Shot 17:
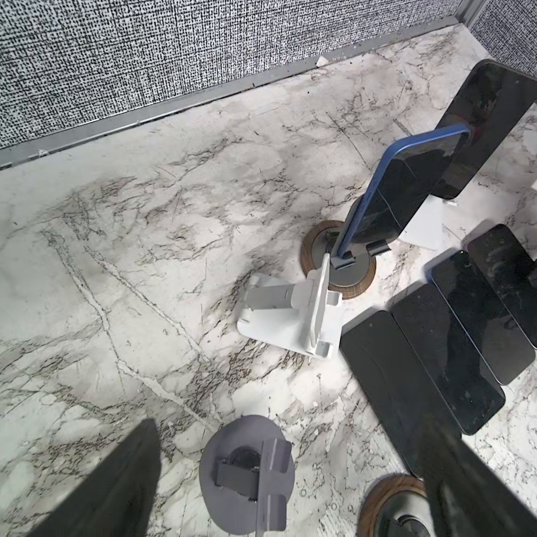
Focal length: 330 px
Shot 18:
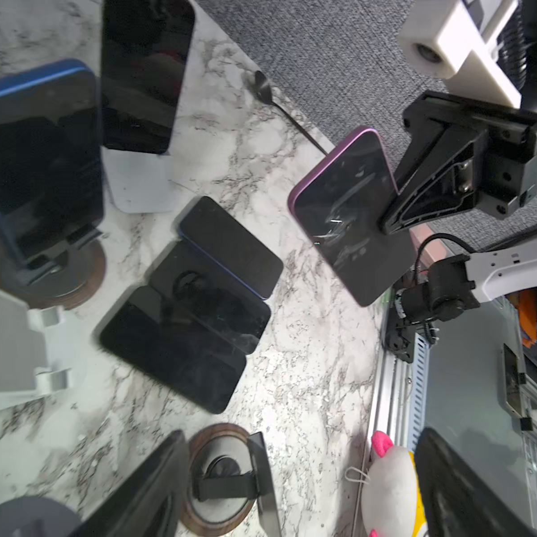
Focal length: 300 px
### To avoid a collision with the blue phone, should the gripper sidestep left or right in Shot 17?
Left.

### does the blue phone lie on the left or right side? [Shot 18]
Left.

